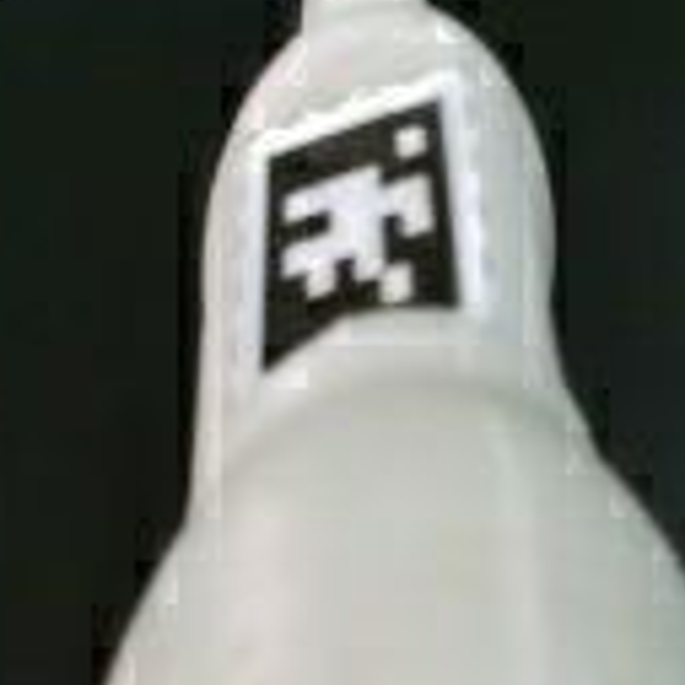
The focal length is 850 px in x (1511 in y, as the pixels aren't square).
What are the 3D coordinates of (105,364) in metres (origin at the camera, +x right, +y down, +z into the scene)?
(-0.037, 0.002, 0.134)

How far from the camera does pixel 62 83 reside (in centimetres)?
15.7

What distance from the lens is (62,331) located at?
0.136m

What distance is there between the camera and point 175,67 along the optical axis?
15.8 centimetres

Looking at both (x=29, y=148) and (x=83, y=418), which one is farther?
(x=29, y=148)

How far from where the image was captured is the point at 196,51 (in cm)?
16.0

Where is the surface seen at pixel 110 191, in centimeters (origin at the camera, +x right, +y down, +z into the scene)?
(-4.0, -1.4, 14.7)

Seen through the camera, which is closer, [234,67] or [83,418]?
[83,418]

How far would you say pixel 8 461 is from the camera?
0.128 m

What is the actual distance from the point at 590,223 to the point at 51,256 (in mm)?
90

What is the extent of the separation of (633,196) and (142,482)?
86 mm

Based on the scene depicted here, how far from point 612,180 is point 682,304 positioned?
1.8 centimetres

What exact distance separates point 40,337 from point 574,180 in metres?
0.090

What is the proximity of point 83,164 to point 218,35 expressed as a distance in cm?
2.9

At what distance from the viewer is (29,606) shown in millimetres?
119

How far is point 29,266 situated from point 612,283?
3.75 inches

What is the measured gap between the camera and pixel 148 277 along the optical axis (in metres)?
0.140

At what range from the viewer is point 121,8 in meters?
0.164

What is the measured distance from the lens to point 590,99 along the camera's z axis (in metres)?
0.155

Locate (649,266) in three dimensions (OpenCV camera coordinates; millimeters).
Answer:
(51, -7, 141)

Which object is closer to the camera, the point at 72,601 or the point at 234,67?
the point at 72,601
